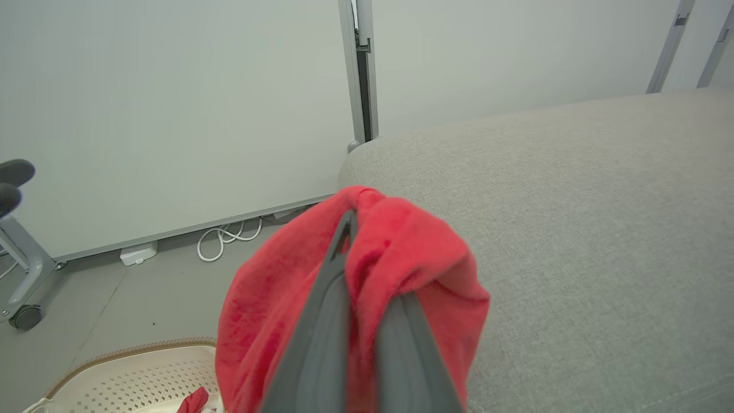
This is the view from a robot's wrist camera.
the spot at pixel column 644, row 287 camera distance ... 20.8 centimetres
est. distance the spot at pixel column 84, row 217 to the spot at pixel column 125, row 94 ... 38.4 centimetres
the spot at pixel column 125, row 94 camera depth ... 61.3 centimetres
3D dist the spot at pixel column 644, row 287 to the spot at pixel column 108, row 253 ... 125.8 centimetres
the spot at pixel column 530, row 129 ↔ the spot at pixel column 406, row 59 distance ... 40.7 centimetres
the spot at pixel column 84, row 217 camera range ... 73.3 centimetres
